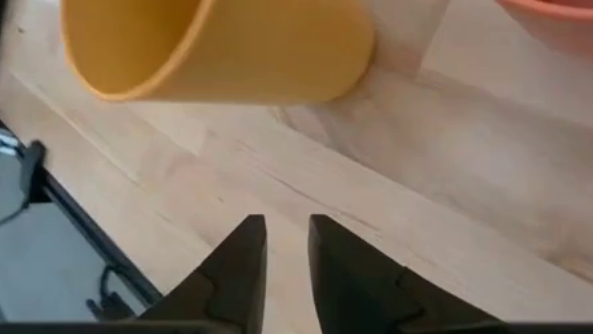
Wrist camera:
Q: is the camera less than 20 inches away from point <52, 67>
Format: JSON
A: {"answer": true}
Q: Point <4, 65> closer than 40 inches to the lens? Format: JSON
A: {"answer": true}
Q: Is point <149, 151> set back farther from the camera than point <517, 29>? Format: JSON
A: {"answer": true}
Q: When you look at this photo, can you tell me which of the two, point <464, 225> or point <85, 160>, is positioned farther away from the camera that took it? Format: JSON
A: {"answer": "point <85, 160>"}
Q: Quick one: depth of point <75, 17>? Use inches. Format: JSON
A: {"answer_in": 5.9}
